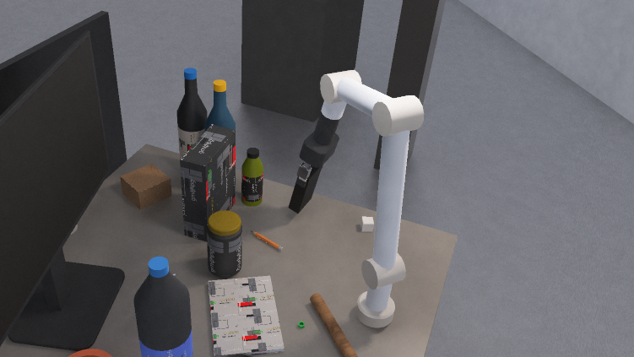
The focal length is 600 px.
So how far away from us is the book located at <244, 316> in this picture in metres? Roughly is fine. 1.2 m
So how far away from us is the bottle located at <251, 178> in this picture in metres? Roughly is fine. 1.5 m
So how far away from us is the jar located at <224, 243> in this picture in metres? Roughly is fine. 1.3 m
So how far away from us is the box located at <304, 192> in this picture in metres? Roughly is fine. 1.4 m
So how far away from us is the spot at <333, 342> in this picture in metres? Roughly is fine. 1.2 m
